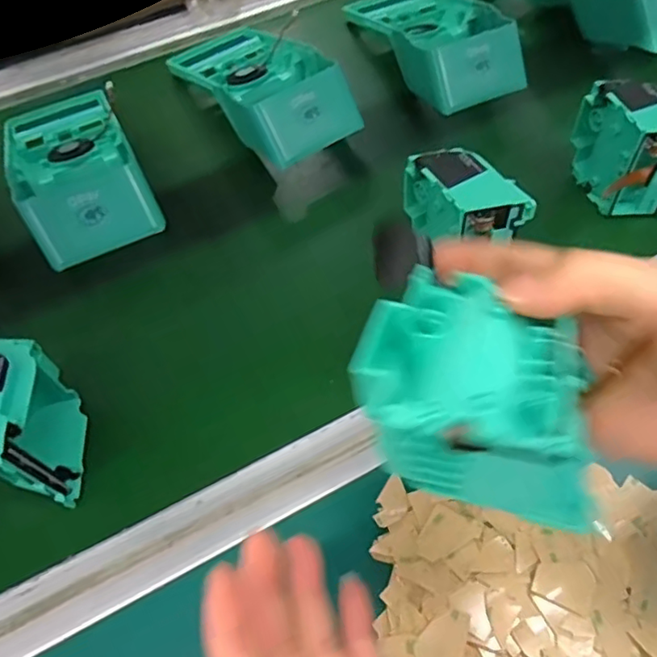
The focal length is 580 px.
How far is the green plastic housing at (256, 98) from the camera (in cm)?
45.7
